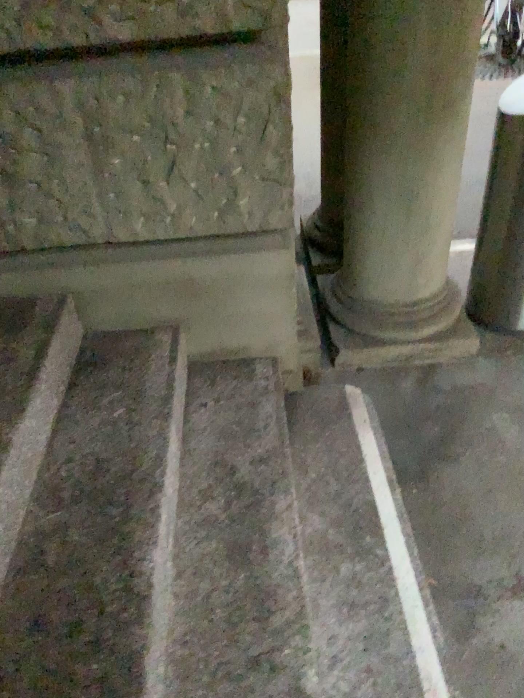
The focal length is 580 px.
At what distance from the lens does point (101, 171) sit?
5.02ft

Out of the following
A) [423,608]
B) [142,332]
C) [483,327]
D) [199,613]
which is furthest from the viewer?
[483,327]

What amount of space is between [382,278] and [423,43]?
0.82 m

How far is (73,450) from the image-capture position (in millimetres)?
1454

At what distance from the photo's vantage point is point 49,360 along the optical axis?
5.08ft

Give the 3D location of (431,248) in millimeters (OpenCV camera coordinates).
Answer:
(641, -352, 2176)

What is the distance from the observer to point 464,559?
1.65 m

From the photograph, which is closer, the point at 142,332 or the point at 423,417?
the point at 142,332

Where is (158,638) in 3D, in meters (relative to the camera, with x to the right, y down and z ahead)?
(-0.19, 0.56, 1.09)

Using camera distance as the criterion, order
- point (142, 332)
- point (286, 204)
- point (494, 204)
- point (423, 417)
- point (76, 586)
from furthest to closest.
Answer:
point (494, 204) → point (423, 417) → point (142, 332) → point (286, 204) → point (76, 586)

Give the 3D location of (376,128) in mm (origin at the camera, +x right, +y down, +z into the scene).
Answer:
(385, -709, 1920)

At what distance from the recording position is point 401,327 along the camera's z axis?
2.32 metres

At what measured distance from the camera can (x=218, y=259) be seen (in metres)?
1.74

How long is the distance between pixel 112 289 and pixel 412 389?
1.18m

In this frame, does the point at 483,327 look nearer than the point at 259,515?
No

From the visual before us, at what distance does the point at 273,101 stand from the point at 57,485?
1.08 meters

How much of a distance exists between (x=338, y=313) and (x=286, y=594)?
1306 millimetres

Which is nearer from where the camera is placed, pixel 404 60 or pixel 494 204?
pixel 404 60

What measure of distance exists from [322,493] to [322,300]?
980 millimetres

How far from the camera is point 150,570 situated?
1182mm

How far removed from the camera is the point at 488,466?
1.89 meters

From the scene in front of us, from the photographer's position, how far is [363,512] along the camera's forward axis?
5.34ft

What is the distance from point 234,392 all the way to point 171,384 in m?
0.23
